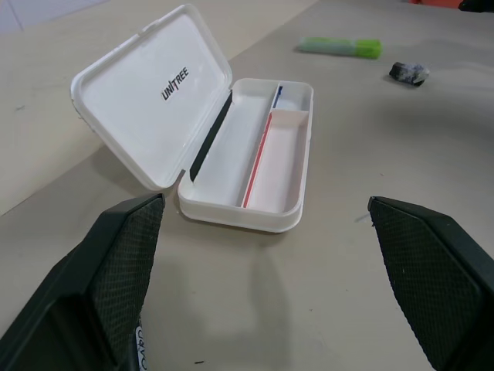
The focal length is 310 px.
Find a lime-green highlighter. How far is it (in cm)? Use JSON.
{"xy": [340, 46], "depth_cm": 44.1}
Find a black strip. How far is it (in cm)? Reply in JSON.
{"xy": [210, 138], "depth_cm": 27.0}
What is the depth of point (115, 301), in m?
0.07
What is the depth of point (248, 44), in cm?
47.6
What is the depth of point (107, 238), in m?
0.07
